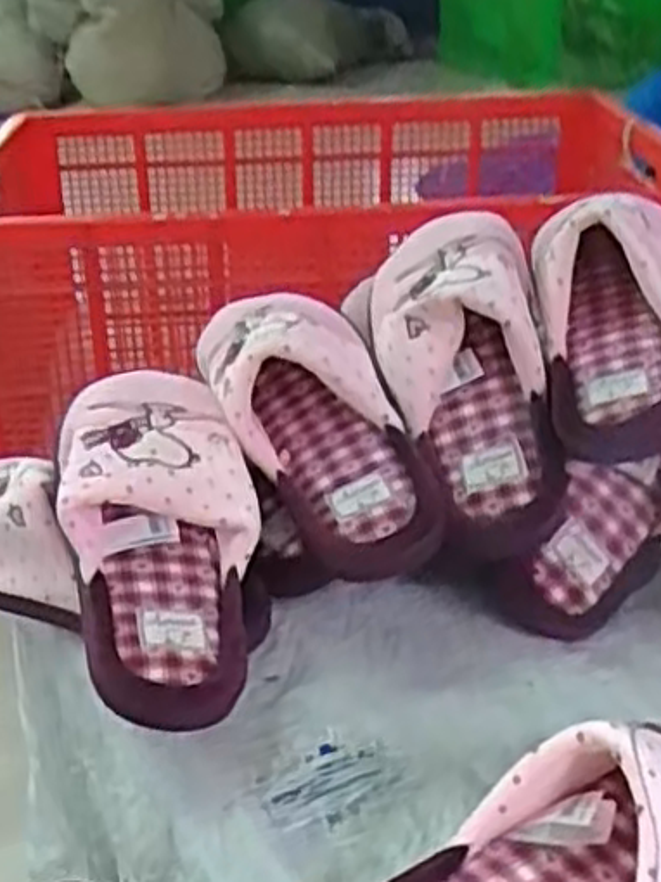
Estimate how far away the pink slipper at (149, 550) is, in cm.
57.0
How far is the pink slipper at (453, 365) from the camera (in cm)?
63.3
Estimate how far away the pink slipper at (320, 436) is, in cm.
63.2
